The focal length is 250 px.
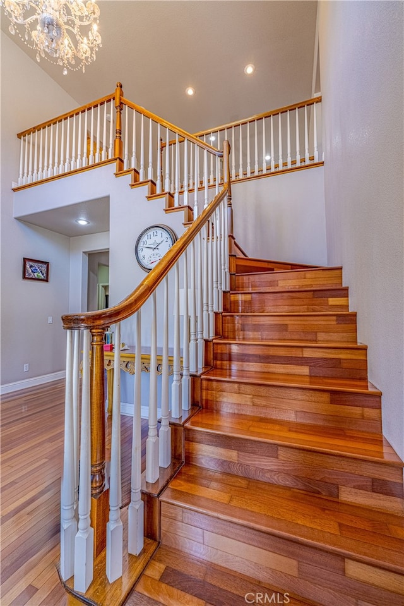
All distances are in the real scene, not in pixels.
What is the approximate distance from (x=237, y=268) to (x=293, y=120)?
3.77 meters

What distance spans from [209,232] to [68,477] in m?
1.63

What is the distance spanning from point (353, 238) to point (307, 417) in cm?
118

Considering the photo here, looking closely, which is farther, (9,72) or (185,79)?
(185,79)

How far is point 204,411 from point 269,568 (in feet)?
2.26

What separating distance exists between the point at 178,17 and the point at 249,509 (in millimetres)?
5434

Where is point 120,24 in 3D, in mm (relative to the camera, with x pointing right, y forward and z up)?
(-1173, 3611, 3994)

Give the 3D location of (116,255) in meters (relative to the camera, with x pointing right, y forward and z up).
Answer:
(-0.98, 2.89, 0.54)

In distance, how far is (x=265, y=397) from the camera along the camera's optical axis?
1.39 m

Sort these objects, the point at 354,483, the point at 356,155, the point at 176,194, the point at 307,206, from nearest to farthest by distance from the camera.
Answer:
the point at 354,483, the point at 356,155, the point at 176,194, the point at 307,206

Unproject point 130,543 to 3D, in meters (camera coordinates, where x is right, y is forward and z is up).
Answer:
(-0.28, 0.99, -0.94)

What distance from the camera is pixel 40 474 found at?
1.73 m

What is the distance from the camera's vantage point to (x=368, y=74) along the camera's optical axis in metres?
1.27

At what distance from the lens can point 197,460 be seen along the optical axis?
4.15 feet

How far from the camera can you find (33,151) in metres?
3.90

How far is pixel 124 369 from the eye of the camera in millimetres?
2275

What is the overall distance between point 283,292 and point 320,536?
1.49 m

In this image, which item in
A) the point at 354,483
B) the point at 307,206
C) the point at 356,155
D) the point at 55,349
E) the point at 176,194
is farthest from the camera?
the point at 55,349

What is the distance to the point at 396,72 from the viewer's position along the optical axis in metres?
0.96

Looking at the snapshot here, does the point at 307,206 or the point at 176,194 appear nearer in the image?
the point at 176,194

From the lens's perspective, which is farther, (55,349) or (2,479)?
(55,349)

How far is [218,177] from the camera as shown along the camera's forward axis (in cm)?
248

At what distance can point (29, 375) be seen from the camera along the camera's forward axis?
3.81 metres
